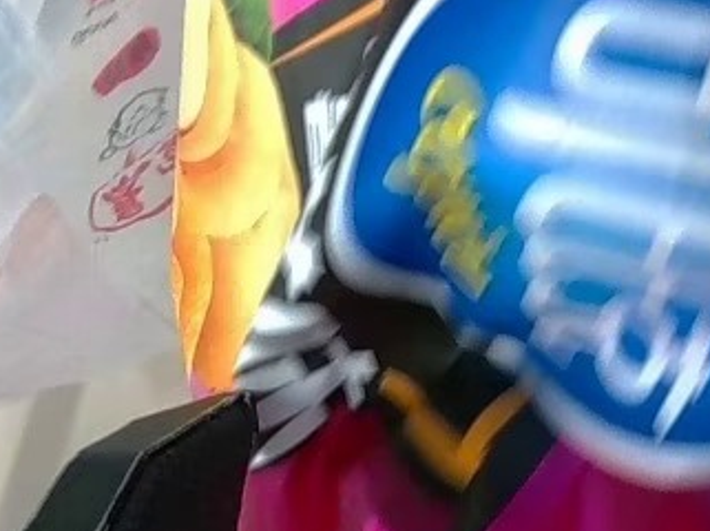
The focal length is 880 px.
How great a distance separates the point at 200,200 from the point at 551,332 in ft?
0.243

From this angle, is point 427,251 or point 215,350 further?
point 215,350

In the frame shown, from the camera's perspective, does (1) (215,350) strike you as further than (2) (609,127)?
Yes

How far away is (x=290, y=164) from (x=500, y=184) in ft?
0.147

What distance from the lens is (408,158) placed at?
0.083 metres

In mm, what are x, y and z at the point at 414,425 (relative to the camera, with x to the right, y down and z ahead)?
(6, 17, 90)

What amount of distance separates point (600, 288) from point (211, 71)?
0.257 feet

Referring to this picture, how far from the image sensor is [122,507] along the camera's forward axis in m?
0.070

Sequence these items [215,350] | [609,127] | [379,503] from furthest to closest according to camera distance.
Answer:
[215,350]
[379,503]
[609,127]

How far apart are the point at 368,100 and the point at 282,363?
34 millimetres

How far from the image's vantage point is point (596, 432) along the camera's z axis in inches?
2.75

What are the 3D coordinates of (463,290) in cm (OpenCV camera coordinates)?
(1.0, 0.2, 8.2)

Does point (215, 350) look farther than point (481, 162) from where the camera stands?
Yes

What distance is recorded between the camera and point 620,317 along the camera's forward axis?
6.9cm

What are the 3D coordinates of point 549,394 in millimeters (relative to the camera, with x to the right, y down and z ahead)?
(17, 11, 74)

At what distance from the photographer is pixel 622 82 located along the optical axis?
66mm

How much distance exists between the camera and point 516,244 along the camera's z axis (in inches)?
2.97

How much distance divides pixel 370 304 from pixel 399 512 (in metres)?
0.023

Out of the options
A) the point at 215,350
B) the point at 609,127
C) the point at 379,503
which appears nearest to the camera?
the point at 609,127

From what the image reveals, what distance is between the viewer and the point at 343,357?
9.8cm

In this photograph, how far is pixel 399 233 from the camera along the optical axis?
0.282ft

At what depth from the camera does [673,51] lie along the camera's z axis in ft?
0.207
